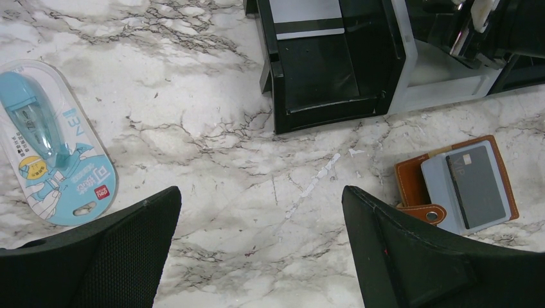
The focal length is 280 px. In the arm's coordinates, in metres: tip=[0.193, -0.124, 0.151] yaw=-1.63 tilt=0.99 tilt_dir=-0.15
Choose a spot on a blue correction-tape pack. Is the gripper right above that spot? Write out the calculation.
Blue correction-tape pack: pixel (47, 144)
Spot straight below the gripper: (247, 190)
Error right in the picture ≈ -0.184 m
Error up in the picture ≈ 0.040 m
Picture right, in the arm's axes = (cos(yaw), sin(yaw)) = (cos(-1.63), sin(-1.63)) = (-0.059, -0.998)
Picture up, in the arm's axes = (-sin(yaw), cos(yaw)) = (0.998, -0.059)
Move = error right × picture right + error up × picture up = -0.184 × (-0.059, -0.998) + 0.040 × (0.998, -0.059) = (0.051, 0.181) m
Goal = tip + move = (0.193, -0.124) + (0.051, 0.181) = (0.244, 0.057) m
Length of the move = √(0.051² + 0.181²) = 0.188 m
Lined up (within 0.02 m)? 0.188 ≥ 0.02, so no
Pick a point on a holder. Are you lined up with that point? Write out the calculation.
Holder: pixel (409, 181)
Spot straight below the gripper: (247, 190)
Error right in the picture ≈ 0.162 m
Error up in the picture ≈ 0.009 m
Picture right, in the arm's axes = (cos(yaw), sin(yaw)) = (cos(-1.63), sin(-1.63)) = (-0.059, -0.998)
Picture up, in the arm's axes = (-sin(yaw), cos(yaw)) = (0.998, -0.059)
Move = error right × picture right + error up × picture up = 0.162 × (-0.059, -0.998) + 0.009 × (0.998, -0.059) = (-0.001, -0.162) m
Goal = tip + move = (0.193, -0.124) + (-0.001, -0.162) = (0.192, -0.286) m
Length of the move = √((-0.001)² + (-0.162)²) = 0.162 m
Lined up (within 0.02 m)? 0.162 ≥ 0.02, so no
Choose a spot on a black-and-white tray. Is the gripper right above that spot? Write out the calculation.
Black-and-white tray: pixel (335, 106)
Spot straight below the gripper: (247, 190)
Error right in the picture ≈ 0.080 m
Error up in the picture ≈ 0.080 m
Picture right, in the arm's axes = (cos(yaw), sin(yaw)) = (cos(-1.63), sin(-1.63)) = (-0.059, -0.998)
Picture up, in the arm's axes = (-sin(yaw), cos(yaw)) = (0.998, -0.059)
Move = error right × picture right + error up × picture up = 0.080 × (-0.059, -0.998) + 0.080 × (0.998, -0.059) = (0.075, -0.085) m
Goal = tip + move = (0.193, -0.124) + (0.075, -0.085) = (0.268, -0.209) m
Length of the move = √(0.075² + (-0.085)²) = 0.113 m
Lined up (within 0.02 m)? 0.113 ≥ 0.02, so no
